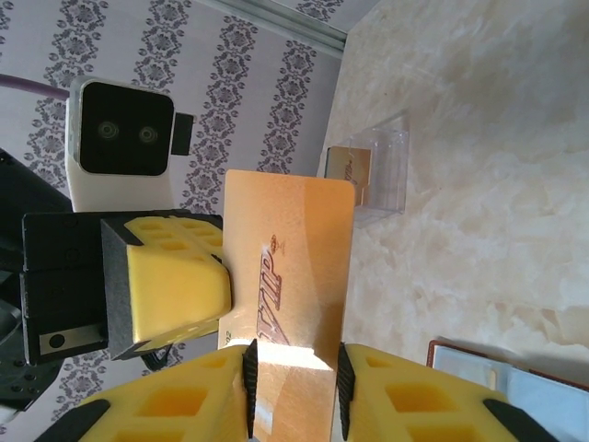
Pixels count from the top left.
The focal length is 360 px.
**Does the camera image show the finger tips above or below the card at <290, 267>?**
below

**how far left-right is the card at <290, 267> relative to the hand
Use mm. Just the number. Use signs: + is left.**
2

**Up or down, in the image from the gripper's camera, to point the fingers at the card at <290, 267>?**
up

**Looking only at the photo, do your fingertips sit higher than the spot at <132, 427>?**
yes

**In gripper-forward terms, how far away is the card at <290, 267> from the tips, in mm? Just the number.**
18

